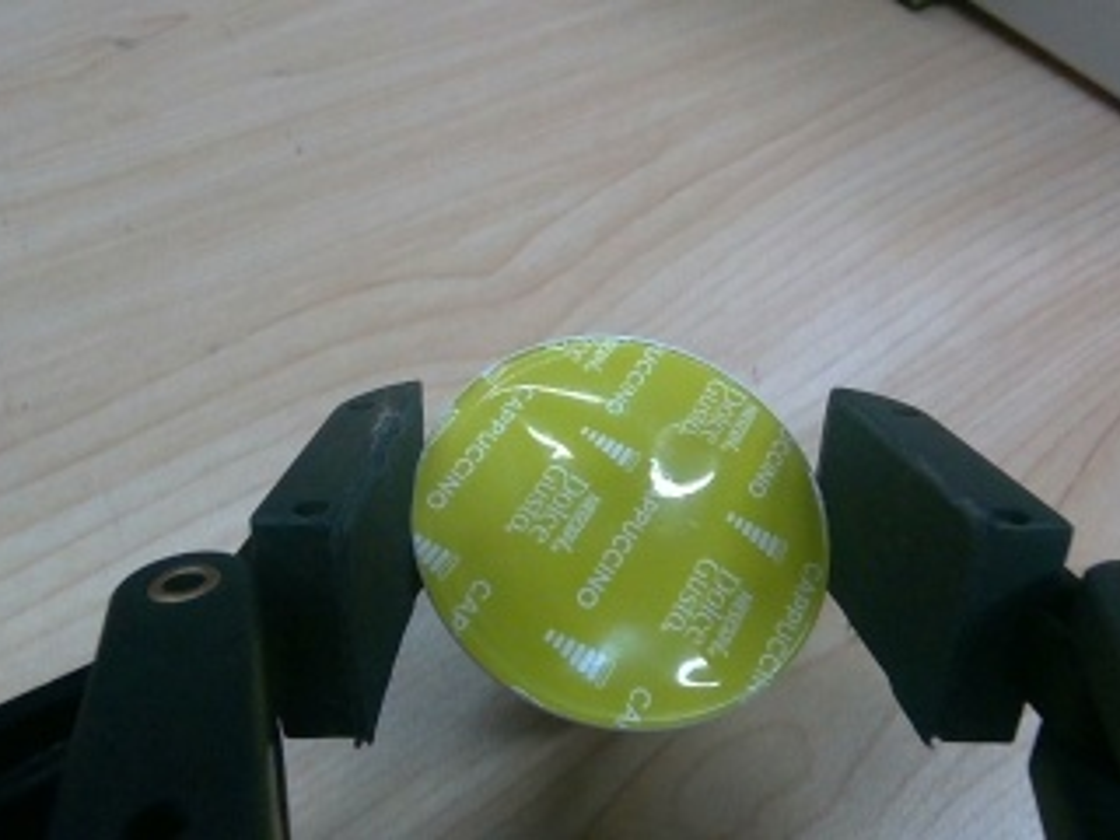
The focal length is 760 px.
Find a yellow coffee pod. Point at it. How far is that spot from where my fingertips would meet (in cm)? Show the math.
Where the fingertips would meet: pixel (617, 470), depth ~ 11.4 cm
Yellow coffee pod: pixel (621, 523), depth ~ 8.3 cm
Ahead = object depth - fingertip depth = 8.3 - 11.4 = -3.1 cm
Right of the fingertips ~ -0.2 cm
Down from the fingertips ~ 0.4 cm
Straight-line distance = sqrt(ahead**2 + right**2 + down**2) = sqrt((-3.1)**2 + (-0.2)**2 + 0.4**2) = 3.1 cm
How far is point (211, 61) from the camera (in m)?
0.236
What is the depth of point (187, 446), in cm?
16.1
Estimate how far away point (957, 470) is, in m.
0.077
